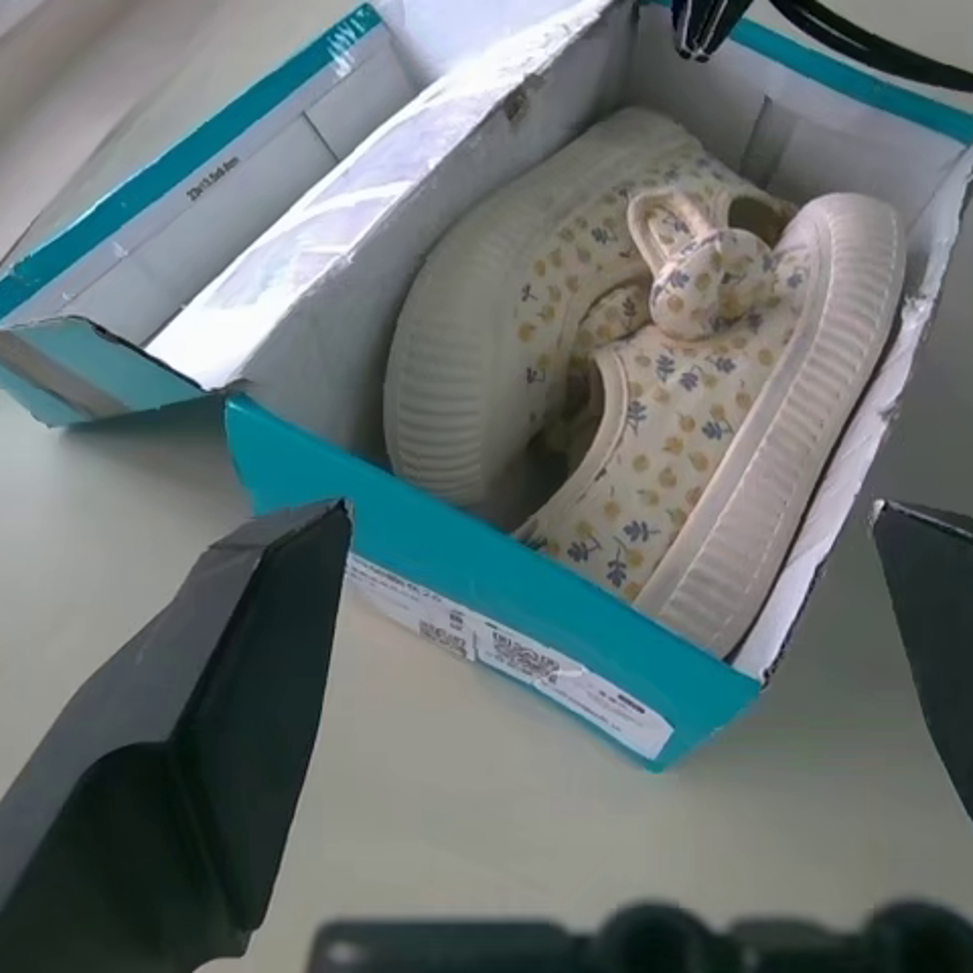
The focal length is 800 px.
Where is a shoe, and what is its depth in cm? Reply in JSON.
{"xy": [708, 424], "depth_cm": 20.4}
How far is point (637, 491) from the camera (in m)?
0.195
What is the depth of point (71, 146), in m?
0.311
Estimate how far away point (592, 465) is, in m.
0.199
